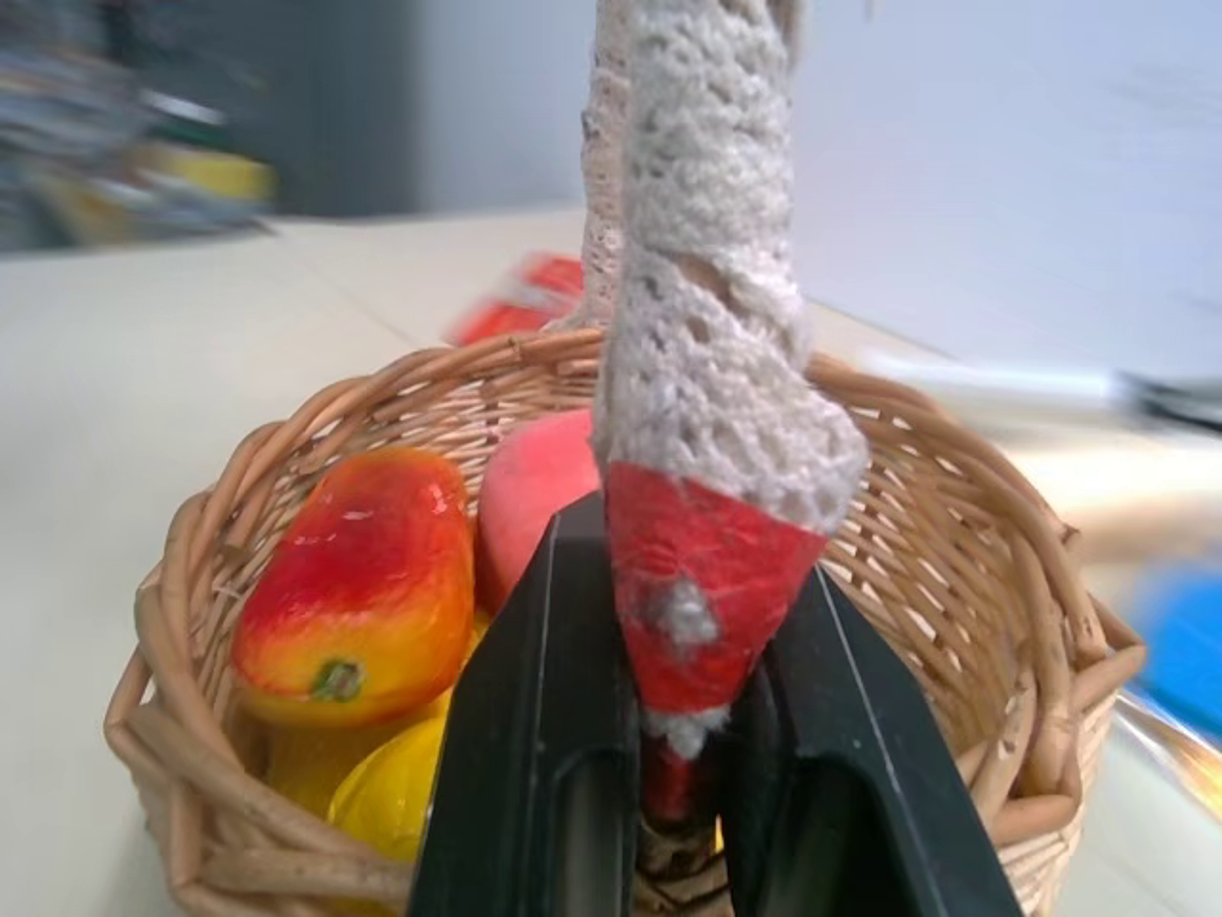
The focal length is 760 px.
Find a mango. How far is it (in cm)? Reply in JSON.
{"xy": [354, 625], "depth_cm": 15.1}
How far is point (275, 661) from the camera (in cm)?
14.7
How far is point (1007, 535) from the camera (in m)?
0.17
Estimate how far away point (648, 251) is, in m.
0.06
